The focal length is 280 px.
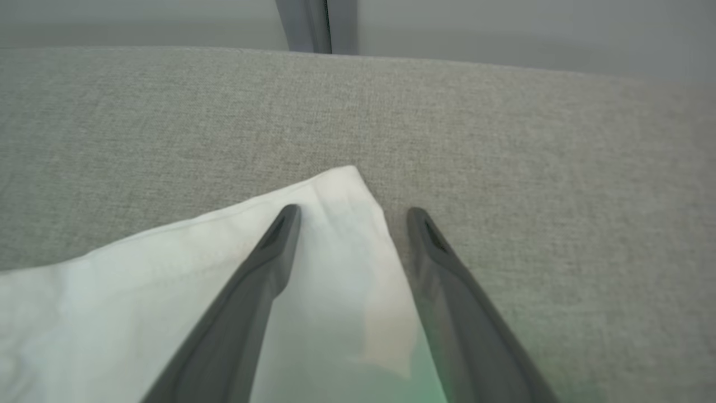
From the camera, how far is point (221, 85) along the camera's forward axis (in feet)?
0.425

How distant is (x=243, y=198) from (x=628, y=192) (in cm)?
15.9

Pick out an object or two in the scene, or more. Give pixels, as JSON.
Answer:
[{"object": "white sleeve", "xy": [167, 269]}]

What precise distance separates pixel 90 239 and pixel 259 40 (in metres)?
0.408

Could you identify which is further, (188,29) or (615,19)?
(188,29)

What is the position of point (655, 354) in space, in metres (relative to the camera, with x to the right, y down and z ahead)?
(0.107, 0.055, 0.090)

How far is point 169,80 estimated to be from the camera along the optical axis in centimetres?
13.1

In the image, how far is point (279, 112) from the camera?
0.123 m

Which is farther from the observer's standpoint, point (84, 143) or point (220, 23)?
point (220, 23)

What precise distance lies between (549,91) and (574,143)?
29 mm

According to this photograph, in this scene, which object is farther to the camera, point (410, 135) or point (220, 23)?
point (220, 23)

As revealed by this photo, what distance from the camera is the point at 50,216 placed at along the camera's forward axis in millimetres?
102

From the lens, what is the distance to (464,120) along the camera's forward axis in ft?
0.397

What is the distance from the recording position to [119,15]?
15.36 inches

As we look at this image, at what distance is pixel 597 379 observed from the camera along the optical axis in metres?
0.087

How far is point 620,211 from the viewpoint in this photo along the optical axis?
106mm

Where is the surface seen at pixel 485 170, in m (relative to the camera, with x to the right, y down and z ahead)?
(0.053, -0.012, 0.112)

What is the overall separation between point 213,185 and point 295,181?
34mm
